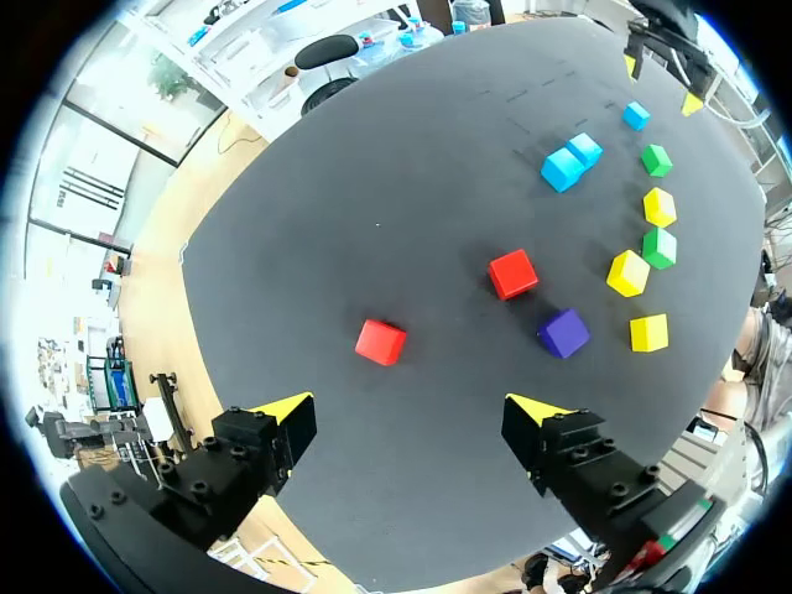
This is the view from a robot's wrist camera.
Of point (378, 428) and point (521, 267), point (378, 428) is lower.
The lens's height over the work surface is 23.0 centimetres.
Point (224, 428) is 18.1 centimetres above the work surface.
